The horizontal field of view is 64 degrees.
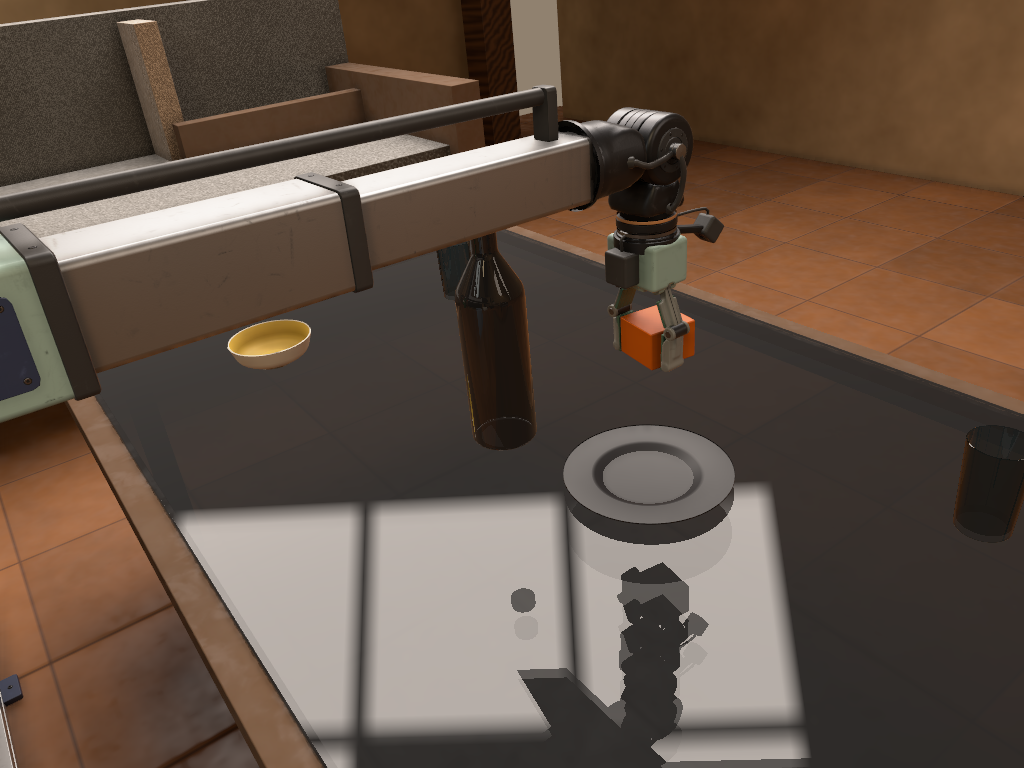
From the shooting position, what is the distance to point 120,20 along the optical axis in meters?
2.63

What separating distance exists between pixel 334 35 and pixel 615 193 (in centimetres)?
258.9

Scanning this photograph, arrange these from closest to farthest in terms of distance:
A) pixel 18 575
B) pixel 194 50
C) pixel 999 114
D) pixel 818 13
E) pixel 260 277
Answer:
pixel 260 277 < pixel 18 575 < pixel 194 50 < pixel 999 114 < pixel 818 13

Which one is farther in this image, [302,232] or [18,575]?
[18,575]

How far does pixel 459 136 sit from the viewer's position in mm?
2511

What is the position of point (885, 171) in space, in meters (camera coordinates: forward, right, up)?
(3.570, 1.623, 0.924)

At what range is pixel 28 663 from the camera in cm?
147.5

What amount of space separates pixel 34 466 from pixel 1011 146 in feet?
11.35

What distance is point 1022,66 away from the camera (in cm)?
299.9

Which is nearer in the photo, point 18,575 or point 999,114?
point 18,575

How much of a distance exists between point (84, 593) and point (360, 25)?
10.640 feet

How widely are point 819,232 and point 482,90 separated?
6.722 ft

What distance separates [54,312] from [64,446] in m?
1.89

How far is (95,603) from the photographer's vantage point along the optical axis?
5.247 ft

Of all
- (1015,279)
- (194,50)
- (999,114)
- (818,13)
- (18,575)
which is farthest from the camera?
(818,13)

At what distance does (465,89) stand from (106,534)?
5.169 ft

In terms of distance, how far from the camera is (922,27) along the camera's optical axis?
10.609ft

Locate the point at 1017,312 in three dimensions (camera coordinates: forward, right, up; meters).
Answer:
(2.323, 1.430, 0.202)

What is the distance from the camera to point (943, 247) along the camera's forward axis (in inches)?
109.62

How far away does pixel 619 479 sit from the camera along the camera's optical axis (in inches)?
40.26

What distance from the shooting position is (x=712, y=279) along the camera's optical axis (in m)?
2.72

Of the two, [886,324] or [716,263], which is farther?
[716,263]

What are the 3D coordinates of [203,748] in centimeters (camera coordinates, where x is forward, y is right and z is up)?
(128.4, -48.2, -57.0)
